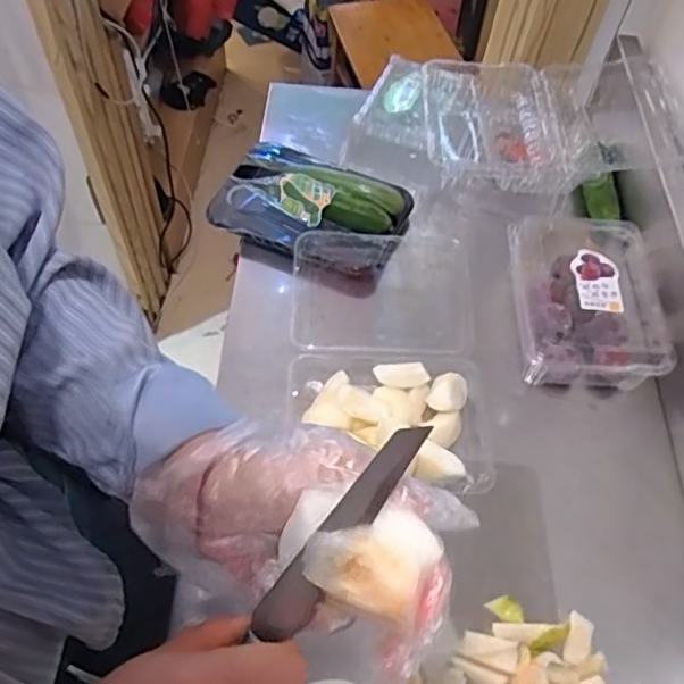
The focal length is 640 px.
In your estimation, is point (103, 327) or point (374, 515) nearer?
point (374, 515)

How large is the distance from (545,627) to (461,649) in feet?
0.213

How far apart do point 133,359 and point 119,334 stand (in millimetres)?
21

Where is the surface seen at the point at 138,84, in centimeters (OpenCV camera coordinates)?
(-38.5, -48.6, 121.5)

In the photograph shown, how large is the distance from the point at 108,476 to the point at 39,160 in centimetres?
17.3

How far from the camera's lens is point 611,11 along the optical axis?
33.85 inches

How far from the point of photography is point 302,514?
0.274m

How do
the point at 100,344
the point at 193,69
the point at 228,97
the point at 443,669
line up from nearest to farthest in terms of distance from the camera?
the point at 100,344
the point at 443,669
the point at 193,69
the point at 228,97

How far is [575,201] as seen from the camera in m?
0.744

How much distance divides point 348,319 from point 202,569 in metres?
0.379

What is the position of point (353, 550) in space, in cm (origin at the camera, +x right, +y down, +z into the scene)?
(0.5, 8.9, 27.6)

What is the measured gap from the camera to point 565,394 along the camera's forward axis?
0.616 m

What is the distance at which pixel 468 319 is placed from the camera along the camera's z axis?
632 mm

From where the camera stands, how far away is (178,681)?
0.247m

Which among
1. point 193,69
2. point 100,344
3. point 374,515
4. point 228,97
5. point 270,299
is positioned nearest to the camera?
point 374,515

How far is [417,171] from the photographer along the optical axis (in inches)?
29.66

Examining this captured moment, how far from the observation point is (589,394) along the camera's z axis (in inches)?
24.32

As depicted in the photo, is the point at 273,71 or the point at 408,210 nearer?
the point at 408,210

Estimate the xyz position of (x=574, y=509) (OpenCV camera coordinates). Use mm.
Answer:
(207, 149, 572)

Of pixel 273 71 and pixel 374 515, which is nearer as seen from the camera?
pixel 374 515

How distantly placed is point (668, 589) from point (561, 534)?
9.2 cm

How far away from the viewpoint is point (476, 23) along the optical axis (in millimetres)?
1948
